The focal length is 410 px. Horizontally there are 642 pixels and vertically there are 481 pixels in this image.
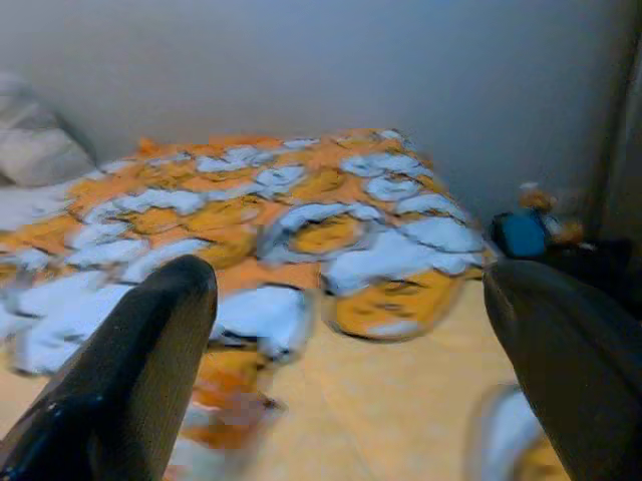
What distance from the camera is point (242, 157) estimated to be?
1.017m

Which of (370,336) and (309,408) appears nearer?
(309,408)

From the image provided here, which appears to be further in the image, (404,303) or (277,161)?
(277,161)

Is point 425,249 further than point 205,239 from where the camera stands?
No

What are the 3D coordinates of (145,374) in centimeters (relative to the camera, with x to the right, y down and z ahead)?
(-2.6, 2.1, 6.1)

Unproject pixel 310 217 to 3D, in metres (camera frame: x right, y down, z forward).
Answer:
(-0.013, -0.029, 0.613)

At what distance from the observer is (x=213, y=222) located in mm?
667

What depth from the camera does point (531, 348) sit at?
8.4cm

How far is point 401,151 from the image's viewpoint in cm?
90.8

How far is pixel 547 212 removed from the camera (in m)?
1.106

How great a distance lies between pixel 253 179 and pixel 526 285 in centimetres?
79.8

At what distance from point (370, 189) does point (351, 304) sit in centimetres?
33.0

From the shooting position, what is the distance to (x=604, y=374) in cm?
6.4

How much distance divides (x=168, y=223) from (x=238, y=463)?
0.506m

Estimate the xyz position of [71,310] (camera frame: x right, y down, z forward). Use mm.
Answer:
(-279, 82, 461)

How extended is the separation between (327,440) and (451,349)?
131 mm

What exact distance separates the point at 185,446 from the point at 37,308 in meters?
0.353

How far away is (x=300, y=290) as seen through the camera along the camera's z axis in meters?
0.436

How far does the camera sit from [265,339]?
14.76 inches

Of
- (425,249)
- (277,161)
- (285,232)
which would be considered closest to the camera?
(425,249)

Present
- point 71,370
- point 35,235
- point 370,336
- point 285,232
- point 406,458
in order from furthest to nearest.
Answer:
point 35,235
point 285,232
point 370,336
point 406,458
point 71,370

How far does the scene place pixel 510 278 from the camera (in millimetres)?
92

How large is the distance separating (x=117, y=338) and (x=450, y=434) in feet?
0.883
